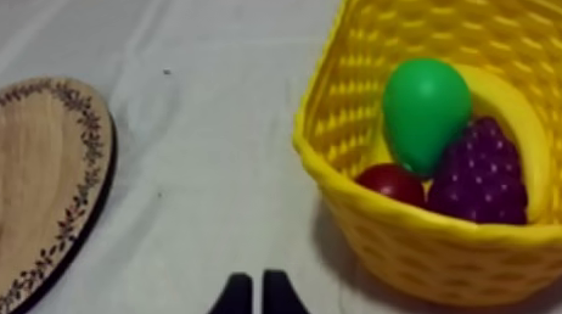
Q: distance camera the spot at (202, 65)
a) 0.223m b) 0.439m c) 0.865m
A: b)
Q: Which would the camera see as farther away: the green pear near (426, 111) or the spot at (397, 228)?
a) the green pear near (426, 111) b) the spot at (397, 228)
A: a)
Q: Find the depth of the yellow banana near (526, 123).
a) 0.074m b) 0.150m c) 0.610m d) 0.302m
A: d)
Q: Can you measure the yellow lattice-walled basket near (438, 261) to the spot at (397, 228)?
a) 0.031m b) 0.047m
A: a)
Q: Give the depth of the yellow lattice-walled basket near (438, 261) relative to the camera.
a) 0.313m b) 0.208m c) 0.138m
A: b)
